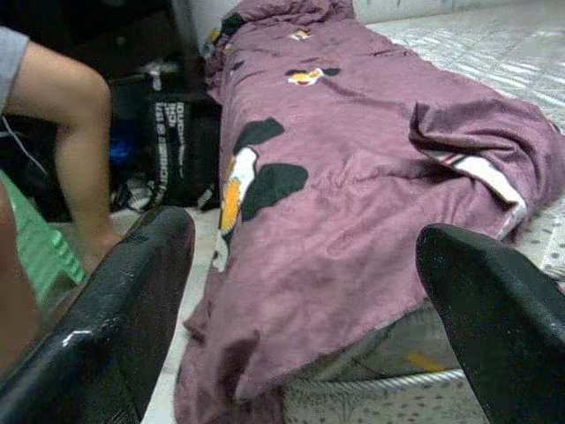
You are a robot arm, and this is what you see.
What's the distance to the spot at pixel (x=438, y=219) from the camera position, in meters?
0.284 meters
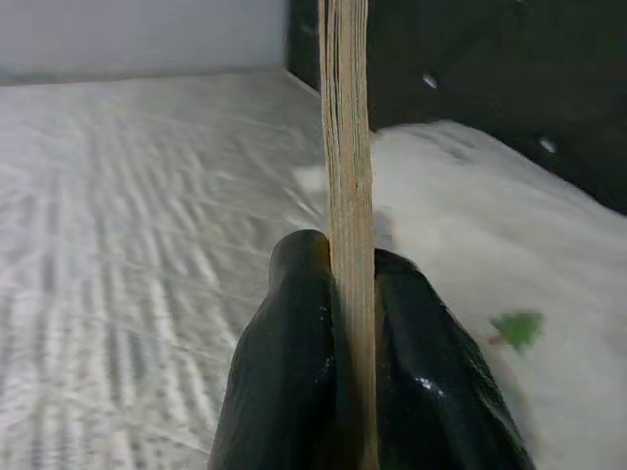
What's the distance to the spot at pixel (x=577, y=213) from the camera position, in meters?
0.476 meters
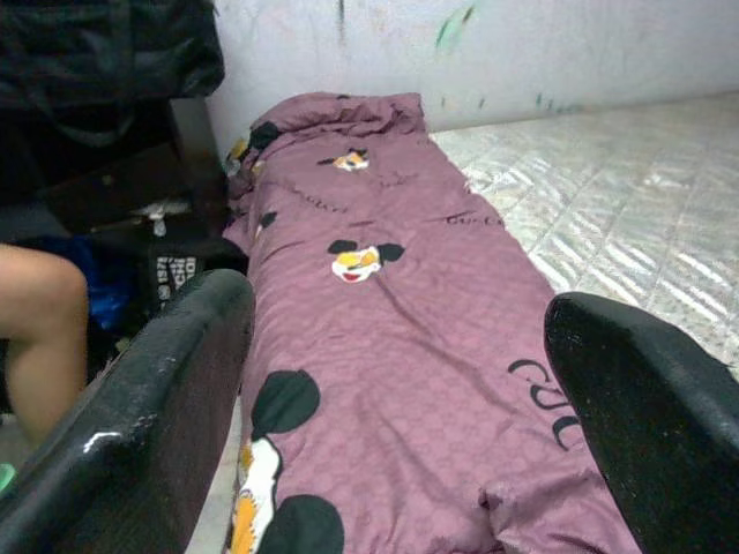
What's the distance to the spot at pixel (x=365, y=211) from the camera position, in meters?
0.937 meters
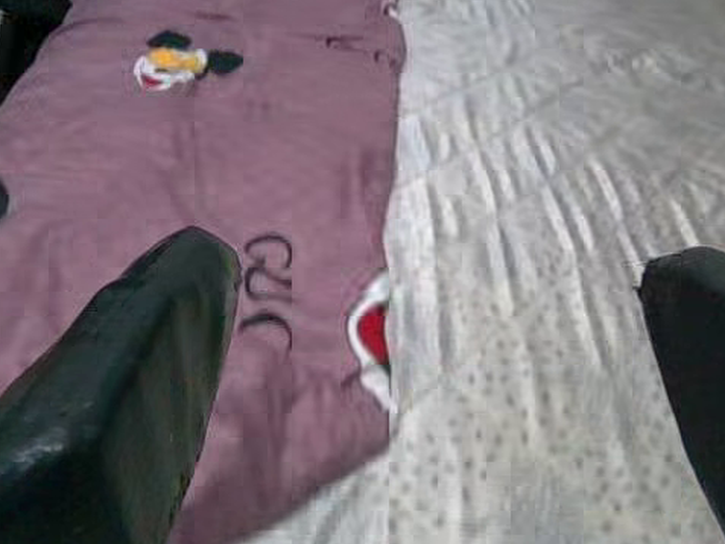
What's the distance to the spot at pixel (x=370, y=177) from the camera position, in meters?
0.635 meters
